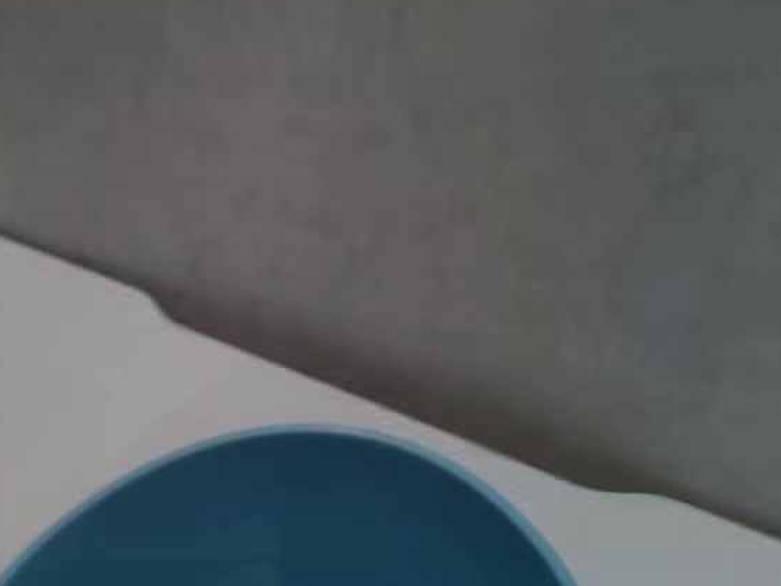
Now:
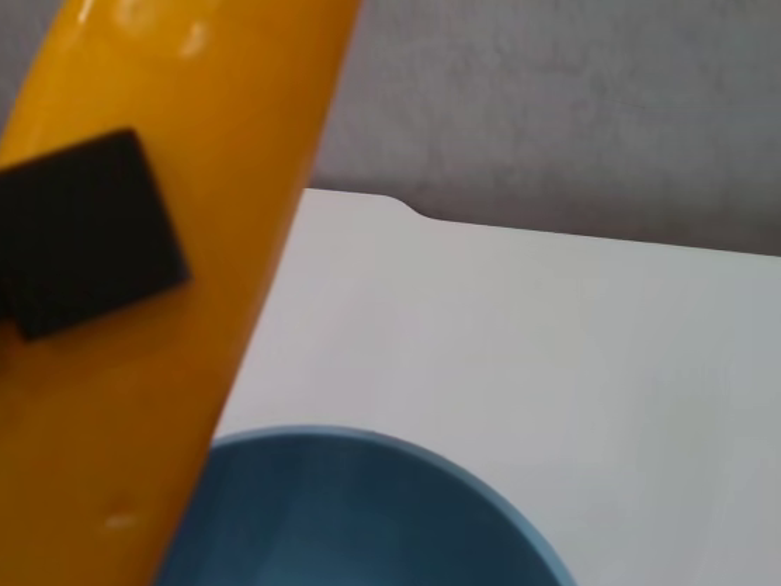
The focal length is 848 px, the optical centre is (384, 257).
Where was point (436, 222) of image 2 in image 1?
[179, 326]
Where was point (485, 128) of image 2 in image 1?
[247, 254]
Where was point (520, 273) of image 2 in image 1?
[240, 392]
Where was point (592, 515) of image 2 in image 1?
out of view
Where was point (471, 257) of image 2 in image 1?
[200, 367]
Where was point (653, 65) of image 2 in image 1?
[396, 245]
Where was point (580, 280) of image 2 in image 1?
[290, 412]
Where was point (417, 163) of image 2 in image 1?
[179, 267]
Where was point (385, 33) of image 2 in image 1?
[181, 144]
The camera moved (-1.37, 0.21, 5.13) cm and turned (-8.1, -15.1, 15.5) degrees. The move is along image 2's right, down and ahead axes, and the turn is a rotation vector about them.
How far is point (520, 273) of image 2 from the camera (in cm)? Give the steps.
Same point in image 1: (240, 392)
Lens distortion: small
Corrected for the turn = (240, 392) rotated by (8.1, 15.1, -15.5) degrees = (488, 274)
Shift in x = 488 - 520 = -32 px
Pixels from centre = 488 - 384 = 104 px
Depth = (focal length * move right - pixels from centre * move ahead) / shift = (848 * (-1.37) - 104 * 5.13) / (-32) = (-1161.76 - 533.52) / (-32) = -1695.28 / (-32) = 53.0 cm
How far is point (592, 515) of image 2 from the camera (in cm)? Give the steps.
Same point in image 1: out of view, so can't triangulate
Estimated depth ~ 37.0 cm
